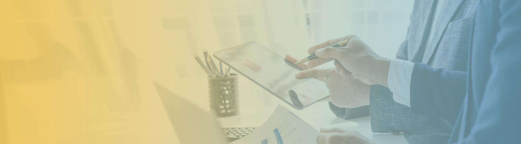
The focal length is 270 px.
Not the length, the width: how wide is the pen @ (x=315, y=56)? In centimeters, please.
Roughly 1.1 cm.
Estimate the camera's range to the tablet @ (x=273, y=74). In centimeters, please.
I'd estimate 54.5 cm.
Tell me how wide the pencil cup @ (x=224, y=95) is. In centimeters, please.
7.4 cm, roughly.
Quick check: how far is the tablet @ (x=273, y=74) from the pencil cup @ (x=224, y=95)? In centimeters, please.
Approximately 19.4 cm.
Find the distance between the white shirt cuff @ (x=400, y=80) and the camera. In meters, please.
Somewhere near 0.457 m.
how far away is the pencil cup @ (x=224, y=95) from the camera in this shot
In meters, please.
Looks like 0.689 m.
